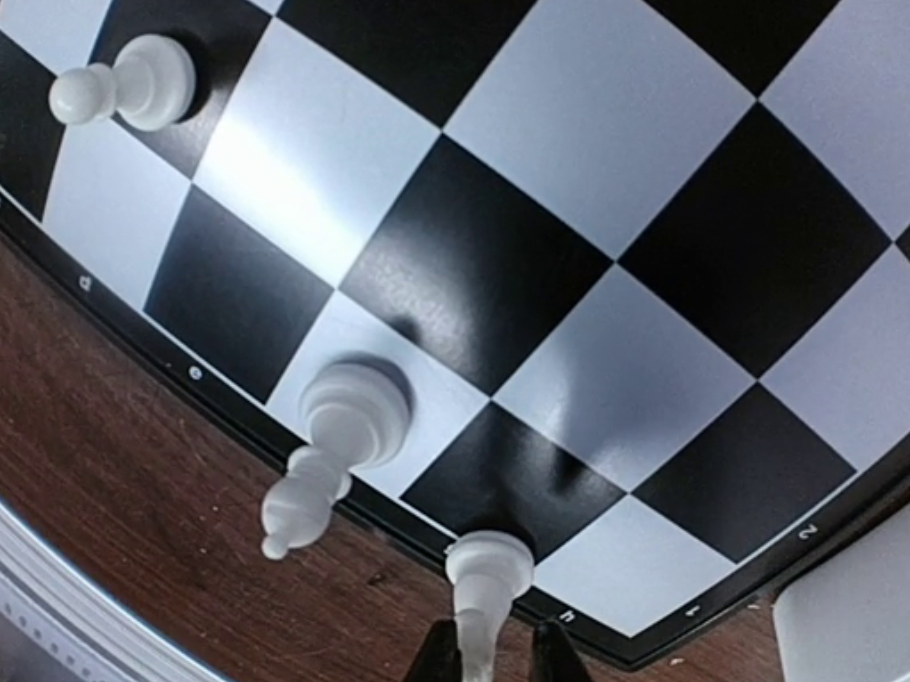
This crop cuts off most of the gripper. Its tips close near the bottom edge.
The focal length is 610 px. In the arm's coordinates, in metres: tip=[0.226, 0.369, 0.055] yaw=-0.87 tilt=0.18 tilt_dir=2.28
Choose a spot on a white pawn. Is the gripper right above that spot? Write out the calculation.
White pawn: at (146, 86)
Where the gripper would land: (512, 577)
Gap right in the picture ≈ -0.055 m
Gap up in the picture ≈ 0.090 m
Picture right, in the arm's axes = (cos(yaw), sin(yaw)) = (cos(-0.87), sin(-0.87)) = (0.645, -0.764)
Picture up, in the arm's axes = (-sin(yaw), cos(yaw)) = (0.764, 0.645)
Move = gap right * picture right + gap up * picture up = -0.055 * (0.645, -0.764) + 0.090 * (0.764, 0.645) = (0.033, 0.100) m
Target = tip + move = (0.226, 0.369) + (0.033, 0.100) = (0.259, 0.469) m
Length of the move = sqrt(0.033^2 + 0.100^2) = 0.105 m
Lined up (within 0.02 m)? 0.105 >= 0.02, so no
